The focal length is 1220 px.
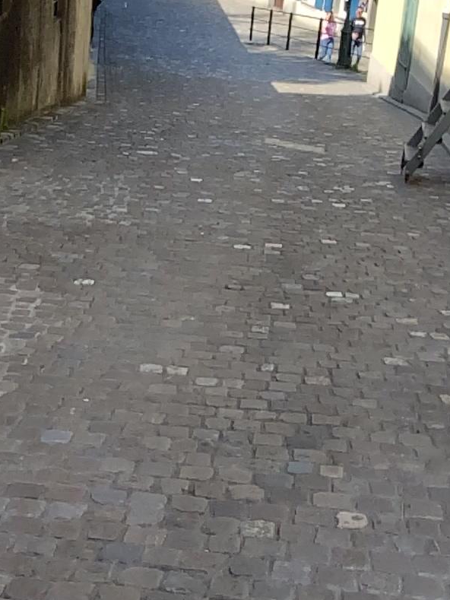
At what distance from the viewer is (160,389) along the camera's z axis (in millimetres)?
4146

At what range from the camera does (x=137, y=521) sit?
3188 mm

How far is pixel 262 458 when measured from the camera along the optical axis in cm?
362

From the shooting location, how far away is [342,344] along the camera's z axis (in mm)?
4741
